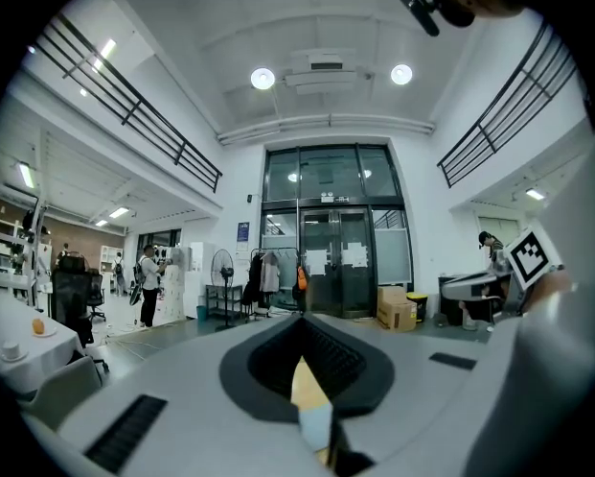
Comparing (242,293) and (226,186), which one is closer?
(242,293)

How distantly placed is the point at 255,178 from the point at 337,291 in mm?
3299

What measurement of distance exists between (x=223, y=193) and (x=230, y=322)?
3.10 metres

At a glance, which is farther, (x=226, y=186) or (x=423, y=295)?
(x=226, y=186)

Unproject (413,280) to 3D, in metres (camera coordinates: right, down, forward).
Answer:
(2.616, 0.938, 2.669)

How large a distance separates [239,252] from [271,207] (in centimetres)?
132.1

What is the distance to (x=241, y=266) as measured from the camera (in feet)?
9.90

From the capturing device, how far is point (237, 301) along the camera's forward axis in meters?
2.77

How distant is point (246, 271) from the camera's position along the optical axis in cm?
297.7

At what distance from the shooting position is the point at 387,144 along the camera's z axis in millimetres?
3376

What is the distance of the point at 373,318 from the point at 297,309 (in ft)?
5.33

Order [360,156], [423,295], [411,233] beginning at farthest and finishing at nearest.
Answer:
[360,156], [411,233], [423,295]

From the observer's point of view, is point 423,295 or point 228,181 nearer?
point 423,295

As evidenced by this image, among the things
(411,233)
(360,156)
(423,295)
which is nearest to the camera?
(423,295)

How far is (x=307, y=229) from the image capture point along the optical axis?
10.842 ft

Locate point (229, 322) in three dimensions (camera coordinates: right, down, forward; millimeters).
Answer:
(-1321, 1626, 2404)

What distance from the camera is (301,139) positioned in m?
3.57

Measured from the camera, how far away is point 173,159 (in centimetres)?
213.3

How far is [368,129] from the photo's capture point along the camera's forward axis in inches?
130.44

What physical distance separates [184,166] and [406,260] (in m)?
5.26

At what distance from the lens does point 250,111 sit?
3.51m

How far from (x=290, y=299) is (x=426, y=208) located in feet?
12.62

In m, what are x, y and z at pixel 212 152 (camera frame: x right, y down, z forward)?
(-2.305, -2.354, 3.283)
